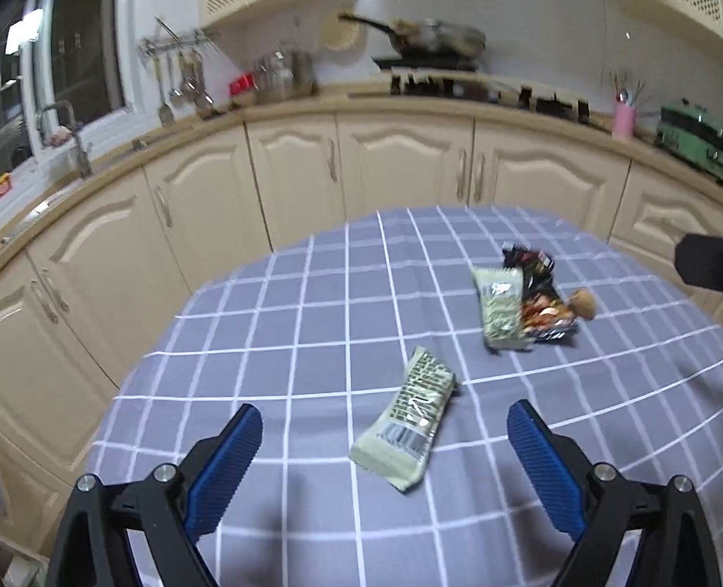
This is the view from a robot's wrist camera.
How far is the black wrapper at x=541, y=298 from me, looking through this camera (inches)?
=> 7.7 in
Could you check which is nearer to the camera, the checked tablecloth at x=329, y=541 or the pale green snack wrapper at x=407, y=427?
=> the checked tablecloth
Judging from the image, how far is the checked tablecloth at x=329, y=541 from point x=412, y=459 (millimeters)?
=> 54 mm
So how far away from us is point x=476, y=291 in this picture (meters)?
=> 0.225 m
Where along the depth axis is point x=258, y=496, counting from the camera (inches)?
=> 4.9 in
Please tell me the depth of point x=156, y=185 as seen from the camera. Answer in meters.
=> 0.784 m
